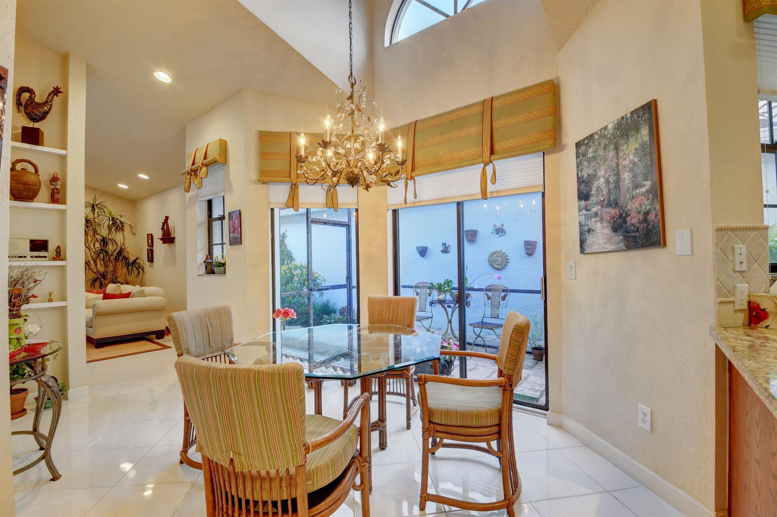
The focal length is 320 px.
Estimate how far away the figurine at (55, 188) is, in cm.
295.0
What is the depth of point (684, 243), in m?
1.466
